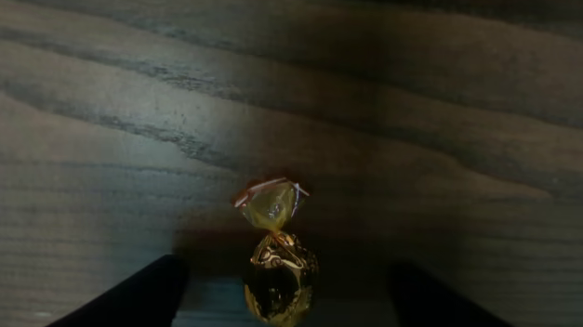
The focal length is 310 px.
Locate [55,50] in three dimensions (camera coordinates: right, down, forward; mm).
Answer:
(-67, -32, 85)

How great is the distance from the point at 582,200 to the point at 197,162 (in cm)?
12.7

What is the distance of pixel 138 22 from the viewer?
3.36 inches

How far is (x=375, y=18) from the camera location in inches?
3.49

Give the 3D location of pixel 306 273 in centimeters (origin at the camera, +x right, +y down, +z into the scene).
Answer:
(0.4, 3.2, 8.7)

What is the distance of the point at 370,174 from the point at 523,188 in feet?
0.17

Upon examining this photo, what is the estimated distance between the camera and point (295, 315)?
0.09m

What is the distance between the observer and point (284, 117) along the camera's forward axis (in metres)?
0.09

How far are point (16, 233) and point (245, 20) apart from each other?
96 millimetres

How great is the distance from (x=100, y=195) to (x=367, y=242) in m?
0.09

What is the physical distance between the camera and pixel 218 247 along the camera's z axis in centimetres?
9.7

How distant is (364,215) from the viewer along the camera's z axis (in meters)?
0.10

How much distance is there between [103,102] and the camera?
0.289ft

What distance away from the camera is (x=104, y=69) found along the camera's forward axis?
8.7 centimetres

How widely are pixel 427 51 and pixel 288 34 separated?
0.137 ft

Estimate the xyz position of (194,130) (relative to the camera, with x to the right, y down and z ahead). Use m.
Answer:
(-0.029, -0.010, 0.091)

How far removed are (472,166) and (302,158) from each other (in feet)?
0.18

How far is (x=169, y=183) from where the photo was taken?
93 mm
